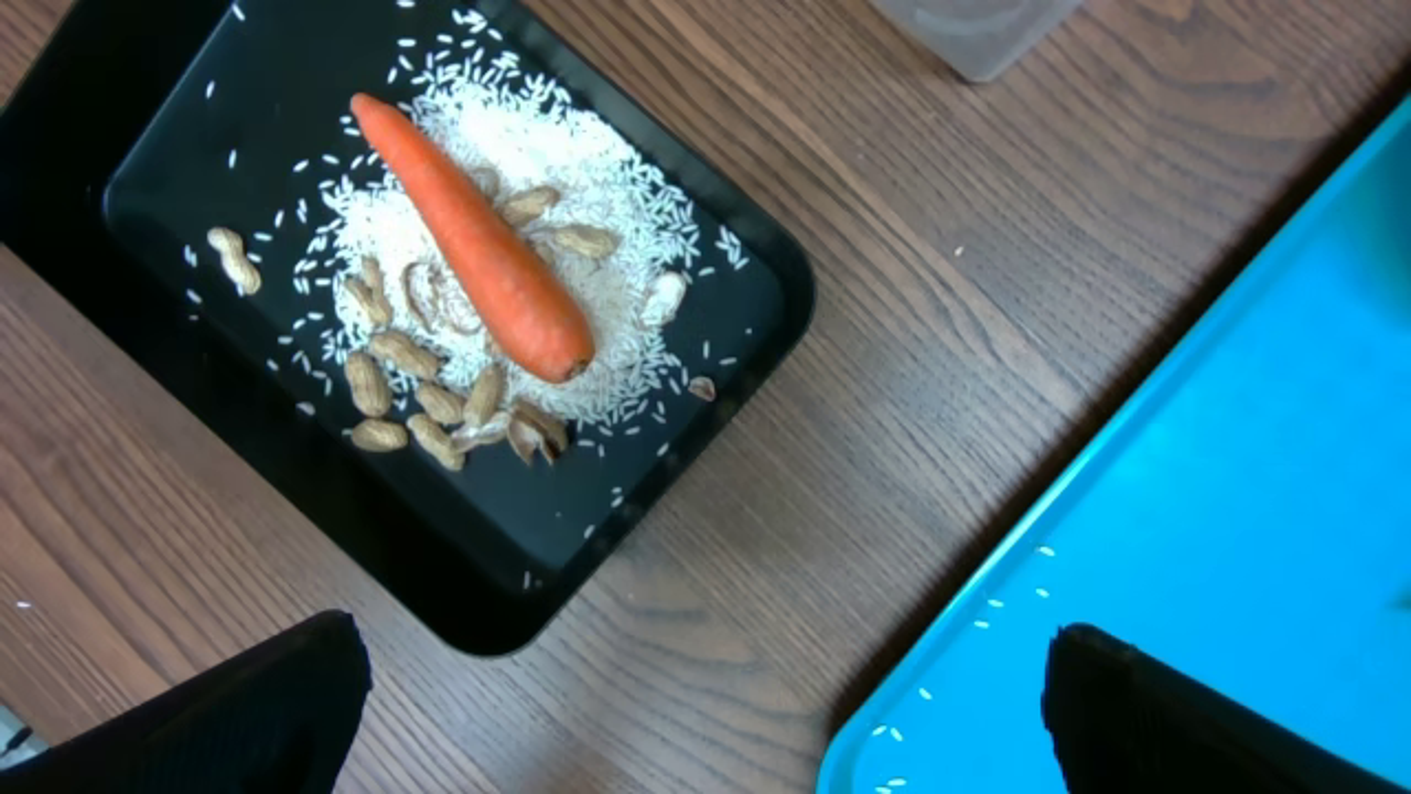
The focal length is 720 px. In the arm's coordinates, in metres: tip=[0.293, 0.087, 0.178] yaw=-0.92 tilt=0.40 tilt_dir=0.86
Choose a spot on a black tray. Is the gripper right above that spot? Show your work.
Black tray: at (120, 184)
Going straight down, the gripper lands at: (746, 459)
Error right in the image ≈ -0.256 m
Error up in the image ≈ 0.106 m
Image right, in the arm's axes = (cos(yaw), sin(yaw)) = (cos(-0.92), sin(-0.92)) = (0.606, -0.796)
Image up, in the arm's axes = (-sin(yaw), cos(yaw)) = (0.796, 0.606)
Move = error right × image right + error up × image up = -0.256 × (0.606, -0.796) + 0.106 × (0.796, 0.606) = (-0.071, 0.268) m
Goal = tip + move = (0.293, 0.087) + (-0.071, 0.268) = (0.222, 0.355) m
Distance to move = √((-0.071)² + 0.268²) = 0.277 m
Lined up (within 0.02 m)? 0.277 ≥ 0.02, so no
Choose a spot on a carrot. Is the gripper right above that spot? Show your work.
Carrot: at (532, 316)
Going straight down, the gripper lands at: (746, 459)
Error right in the image ≈ -0.071 m
Error up in the image ≈ 0.053 m
Image right, in the arm's axes = (cos(yaw), sin(yaw)) = (cos(-0.92), sin(-0.92)) = (0.606, -0.796)
Image up, in the arm's axes = (-sin(yaw), cos(yaw)) = (0.796, 0.606)
Move = error right × image right + error up × image up = -0.071 × (0.606, -0.796) + 0.053 × (0.796, 0.606) = (-0.001, 0.089) m
Goal = tip + move = (0.293, 0.087) + (-0.001, 0.089) = (0.292, 0.176) m
Distance to move = √((-0.001)² + 0.089²) = 0.089 m
Lined up (within 0.02 m)? 0.089 ≥ 0.02, so no
